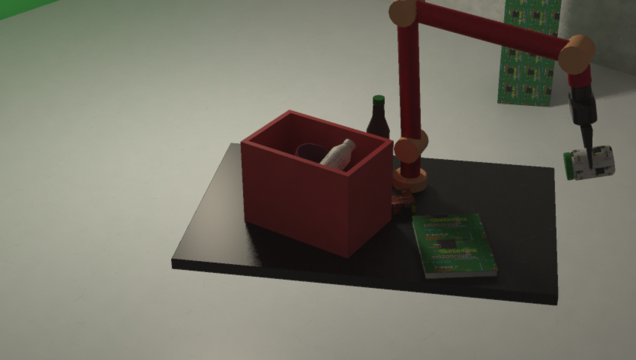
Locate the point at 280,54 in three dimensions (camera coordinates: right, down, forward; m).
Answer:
(-0.179, -0.592, 5.058)

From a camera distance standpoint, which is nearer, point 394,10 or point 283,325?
point 394,10

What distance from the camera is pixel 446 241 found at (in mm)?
2515

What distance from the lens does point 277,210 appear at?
2553 millimetres

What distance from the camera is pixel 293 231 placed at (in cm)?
255.2

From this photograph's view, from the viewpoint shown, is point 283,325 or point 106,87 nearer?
point 283,325

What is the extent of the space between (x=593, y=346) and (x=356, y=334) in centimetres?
70.4

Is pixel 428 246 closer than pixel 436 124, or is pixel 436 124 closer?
pixel 428 246

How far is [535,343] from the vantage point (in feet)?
10.507

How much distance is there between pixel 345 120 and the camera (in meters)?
4.466

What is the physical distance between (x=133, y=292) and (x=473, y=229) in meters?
1.326

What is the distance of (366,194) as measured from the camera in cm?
247.9

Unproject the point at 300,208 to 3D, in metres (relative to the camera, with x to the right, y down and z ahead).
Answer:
(-0.041, 0.067, 2.506)

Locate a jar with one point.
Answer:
(581,163)

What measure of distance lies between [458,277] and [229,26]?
3.193m

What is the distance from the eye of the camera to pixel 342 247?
248.3cm

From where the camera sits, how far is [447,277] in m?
2.418

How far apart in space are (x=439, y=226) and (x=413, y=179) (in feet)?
0.649
